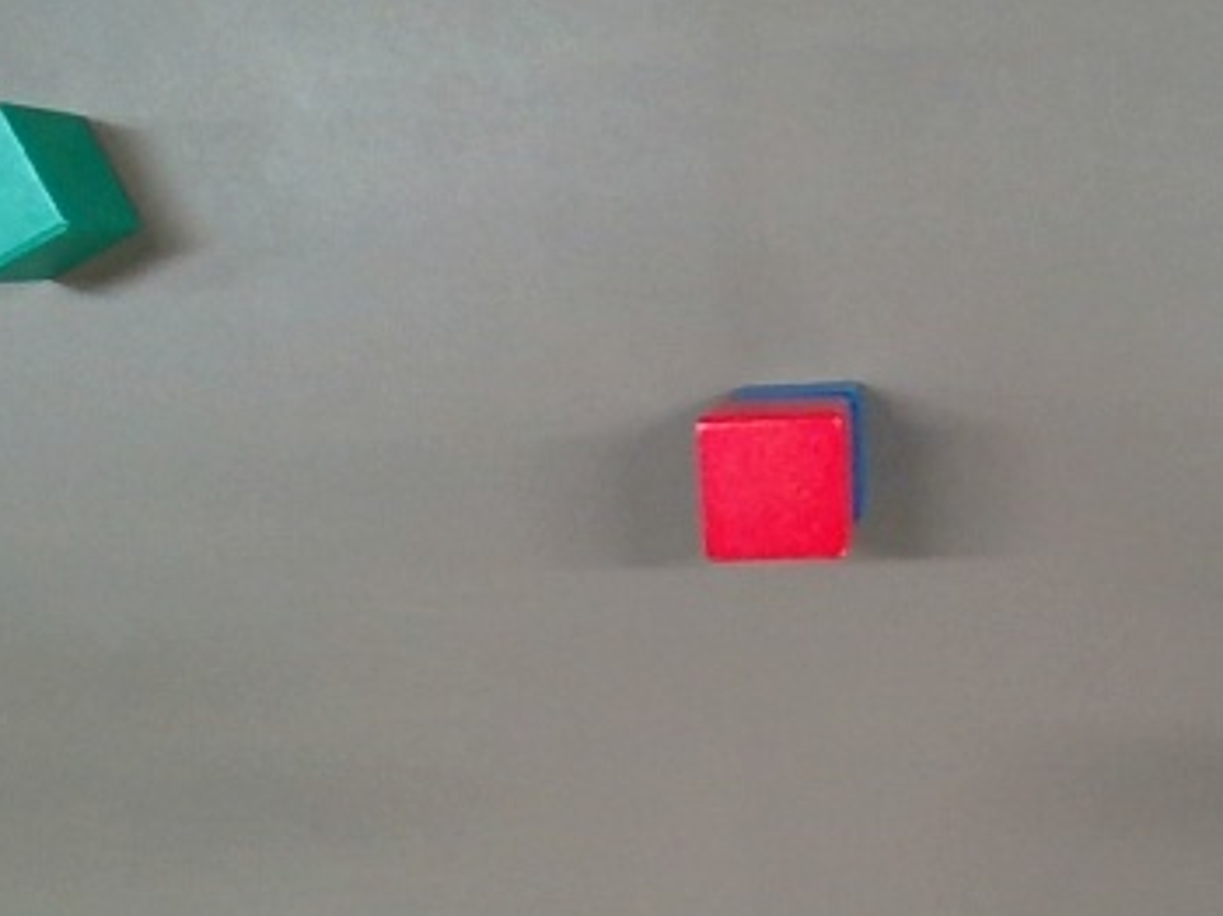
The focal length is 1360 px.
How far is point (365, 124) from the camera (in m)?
0.52
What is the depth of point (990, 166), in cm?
50.9
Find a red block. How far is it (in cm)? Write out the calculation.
Pixel: (770, 456)
Endpoints: (773, 403), (773, 557)
Apparent span = 557 - 403 = 154 px
Actual span ≈ 5.0 cm
Distance from the camera = focal length × actual span / apparent span = 1360 × 5.0 / 154 = 44.2 cm
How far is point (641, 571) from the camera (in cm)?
56.3
